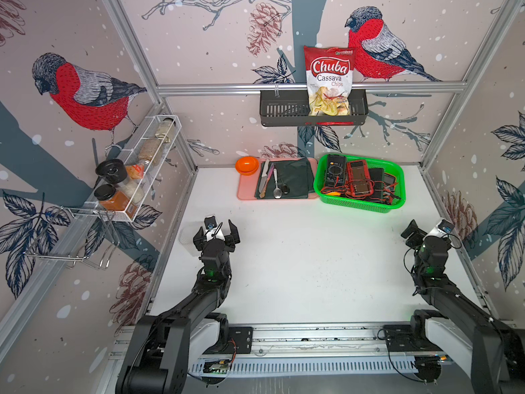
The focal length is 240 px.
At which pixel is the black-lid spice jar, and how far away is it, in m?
(113, 171), 0.627 m
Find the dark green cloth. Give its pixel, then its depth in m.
(296, 174), 1.183 m
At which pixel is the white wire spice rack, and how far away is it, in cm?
(121, 193), 63.5 cm
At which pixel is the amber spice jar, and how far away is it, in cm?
(109, 198), 60.4 cm
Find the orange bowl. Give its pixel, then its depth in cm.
(245, 166), 117.9 cm
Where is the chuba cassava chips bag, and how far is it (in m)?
(328, 71), 0.829 m
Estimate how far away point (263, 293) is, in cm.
85.4
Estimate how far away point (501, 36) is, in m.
0.80
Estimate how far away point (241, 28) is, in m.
0.82
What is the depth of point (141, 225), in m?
0.89
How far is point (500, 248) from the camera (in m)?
0.83
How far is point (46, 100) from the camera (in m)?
0.57
